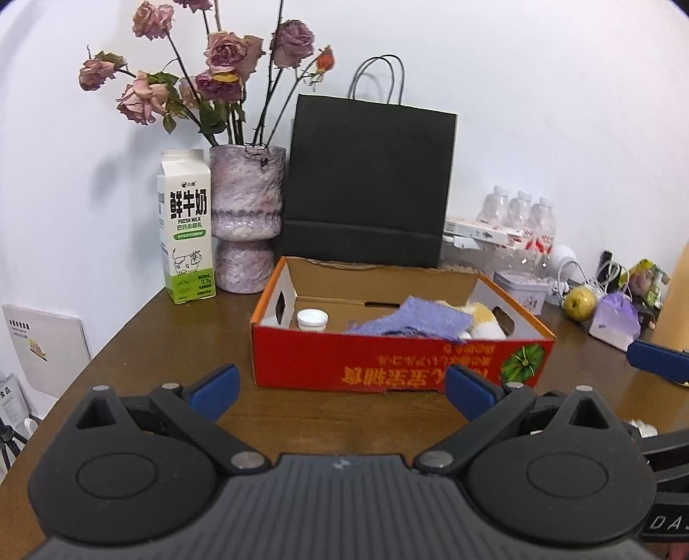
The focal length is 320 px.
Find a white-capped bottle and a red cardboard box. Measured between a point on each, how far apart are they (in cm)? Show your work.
White-capped bottle: at (312, 320), depth: about 41.2 cm
Red cardboard box: at (388, 366), depth: about 29.2 cm
Gap in the image plane: about 8.7 cm
Depth gap = 41.2 - 29.2 = 12.0 cm
Distance = sqrt(gap in the image plane^2 + depth gap^2) = sqrt(8.7^2 + 12.0^2) = 14.8 cm
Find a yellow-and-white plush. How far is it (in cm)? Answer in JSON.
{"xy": [482, 319], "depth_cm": 37.1}
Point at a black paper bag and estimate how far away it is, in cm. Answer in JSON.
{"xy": [366, 185], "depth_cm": 46.3}
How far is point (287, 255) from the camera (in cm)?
48.9
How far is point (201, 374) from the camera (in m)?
0.306
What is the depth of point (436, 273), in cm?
49.5
